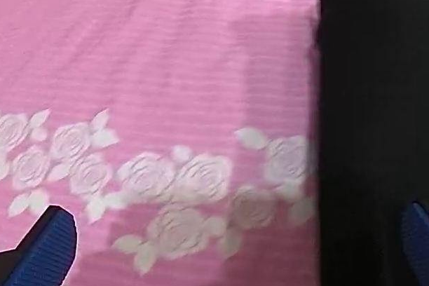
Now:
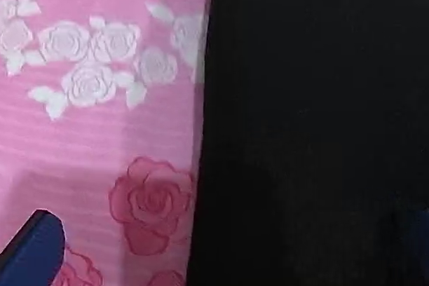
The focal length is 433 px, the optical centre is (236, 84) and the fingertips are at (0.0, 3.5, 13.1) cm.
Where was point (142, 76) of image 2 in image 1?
[236, 221]
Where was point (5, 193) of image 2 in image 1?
out of view
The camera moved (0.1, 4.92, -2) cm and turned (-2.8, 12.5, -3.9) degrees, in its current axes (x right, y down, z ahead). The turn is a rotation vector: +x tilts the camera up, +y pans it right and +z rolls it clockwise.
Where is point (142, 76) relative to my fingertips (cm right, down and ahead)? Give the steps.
In image 1: (236, 221)
Lens distortion: small
With the camera's turn undone = (236, 221) rotated by (2.8, -12.5, 3.9) degrees = (132, 198)
Shift in y = 198 - 76 = 122 px
Pixels from centre = 198 - 84 = 114 px
Depth = (focal length * move down - pixels from centre * move ahead) / shift = (433 * 4.92 - 114 * (-2)) / 122 = (2130.36 - (-228)) / 122 = 2358.36 / 122 = 19.3 cm
Right of the camera = (x - centre x) * depth / focal length = (142 - 236) * 19.3 / 433 = -4.2 cm
Down from the camera = (y - centre y) * depth / focal length = (76 - 84) * 19.3 / 433 = -0.4 cm
From the fingertips = (right, down, depth) - fingertips = (-4.2, -0.4, 19.3) - (0.0, 3.5, 13.1) = (-4.2, -3.9, 6.2) cm
If I closed now, would that point be between the fingertips? no
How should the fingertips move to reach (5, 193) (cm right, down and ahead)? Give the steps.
In image 1: out of view, so can't triangulate
Estimated depth ~ 14.4 cm
Right of the camera ~ -8.8 cm
Down from the camera ~ 4.2 cm
From the fingertips = (right, down, depth) - fingertips = (-8.8, 4.2, 14.4) - (0.0, 3.5, 13.1) = (-8.8, 0.7, 1.3) cm
If I closed now, would that point be between the fingertips? no
